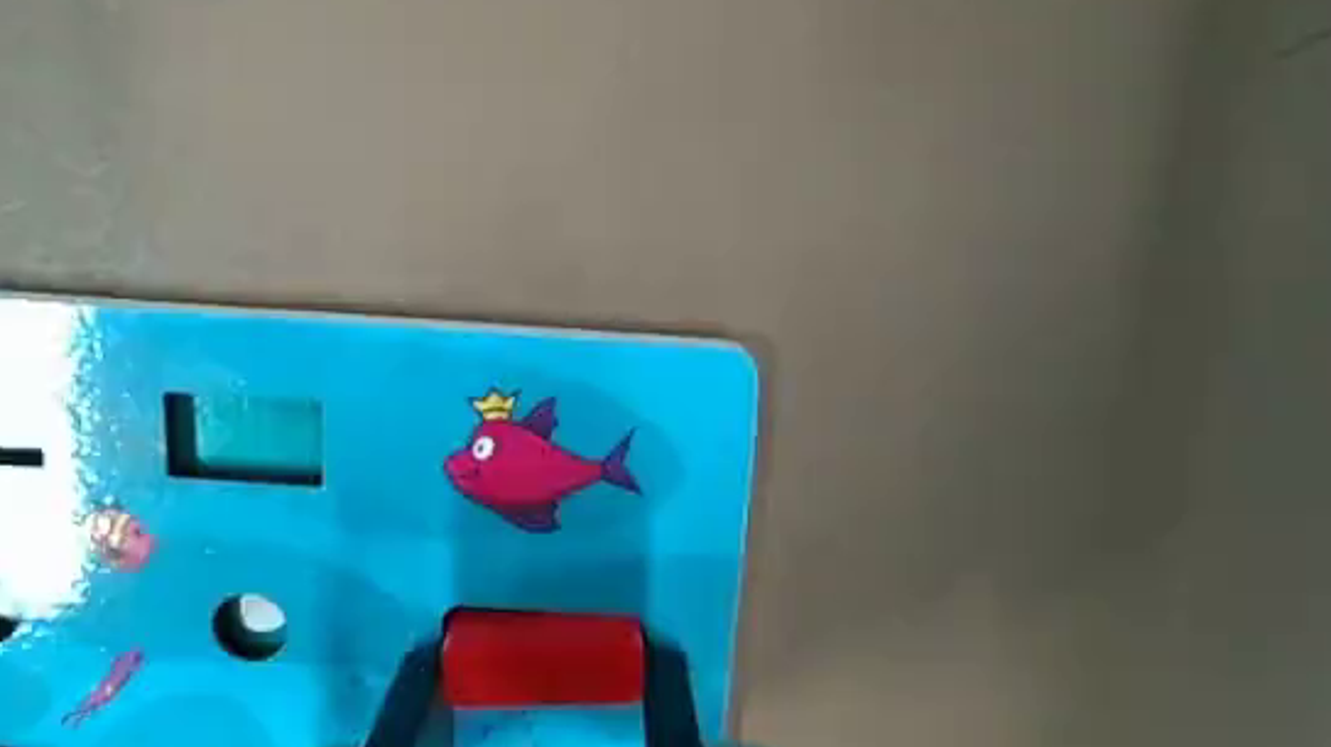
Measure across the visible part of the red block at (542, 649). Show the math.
Real span ≈ 1.4 cm
Edge pixels: (542, 613), (542, 704)
Apparent span = 704 - 613 = 91 px
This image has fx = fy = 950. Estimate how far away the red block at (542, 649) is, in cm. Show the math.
Depth = focal length × real span / apparent span = 950 × 1.4 / 91 = 14.6 cm
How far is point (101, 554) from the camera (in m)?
0.155
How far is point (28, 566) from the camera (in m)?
0.156
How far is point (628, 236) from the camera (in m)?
0.146
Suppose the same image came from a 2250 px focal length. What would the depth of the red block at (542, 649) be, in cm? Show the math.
Depth = focal length × real span / apparent span = 2250 × 1.4 / 91 = 34.6 cm
